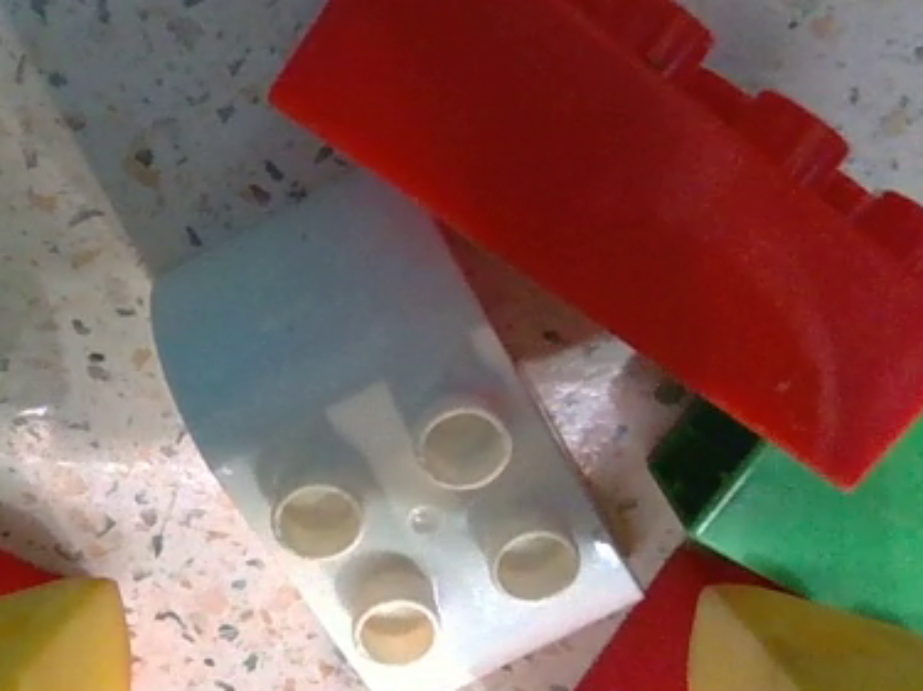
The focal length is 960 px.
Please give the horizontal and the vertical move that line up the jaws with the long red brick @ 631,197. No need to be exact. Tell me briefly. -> Just 2 cm to the right and 4 cm up.
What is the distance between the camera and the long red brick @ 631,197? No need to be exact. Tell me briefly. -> Maybe 8 cm.
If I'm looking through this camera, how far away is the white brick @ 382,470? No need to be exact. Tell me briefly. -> It's about 10 cm away.
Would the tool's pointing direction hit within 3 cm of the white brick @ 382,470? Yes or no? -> yes
